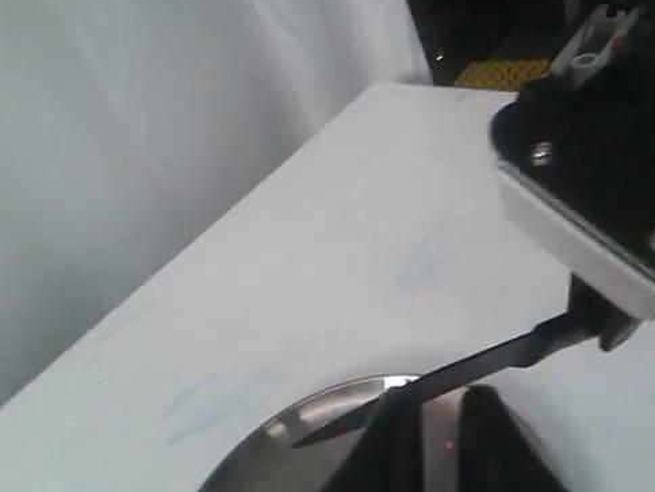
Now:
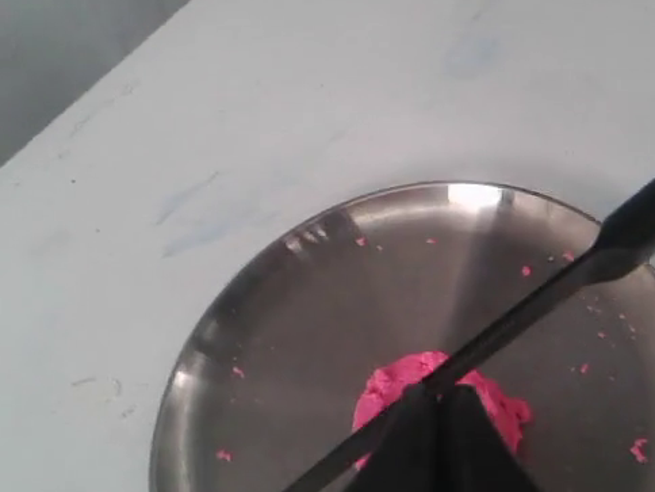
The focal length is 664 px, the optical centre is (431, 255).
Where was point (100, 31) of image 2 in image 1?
[128, 258]
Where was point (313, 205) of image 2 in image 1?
[289, 396]
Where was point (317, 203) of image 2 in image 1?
[293, 395]
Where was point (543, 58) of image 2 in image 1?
[470, 276]
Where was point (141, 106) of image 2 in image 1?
[157, 319]
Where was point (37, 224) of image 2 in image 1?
[66, 420]
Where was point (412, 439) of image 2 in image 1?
on the gripper
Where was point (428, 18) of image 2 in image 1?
[385, 244]
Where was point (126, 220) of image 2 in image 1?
[139, 414]
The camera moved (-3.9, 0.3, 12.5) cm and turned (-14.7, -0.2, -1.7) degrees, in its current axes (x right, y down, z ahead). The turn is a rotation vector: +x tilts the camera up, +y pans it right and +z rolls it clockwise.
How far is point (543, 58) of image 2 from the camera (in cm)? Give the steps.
Same point in image 1: (470, 276)
Lens distortion: small
Without the rotation = (470, 276) rotated by (14.7, 0.2, 1.7) degrees = (475, 104)
Parallax in x = 475 − 543 = -68 px
Pixels from centre = 475 − 431 = 44 px
Depth = (focal length × move right − pixels from centre × move ahead) ÷ parallax = (664 × (-3.9) − 44 × 12.5) ÷ (-68) = (-2589.6 − 550) ÷ (-68) = -3139.6 ÷ (-68) = 46.2 cm
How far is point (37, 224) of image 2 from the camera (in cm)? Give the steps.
Same point in image 1: (66, 420)
Lens distortion: small
Without the rotation = (66, 420) rotated by (14.7, 0.2, 1.7) degrees = (77, 236)
Parallax in x = 77 − 37 = 40 px
Pixels from centre = 77 − 431 = -354 px
Depth = (focal length × move right − pixels from centre × move ahead) ÷ parallax = (664 × (-3.9) − (-354) × 12.5) ÷ 40 = (-2589.6 − (-4425)) ÷ 40 = 1835.4 ÷ 40 = 45.9 cm
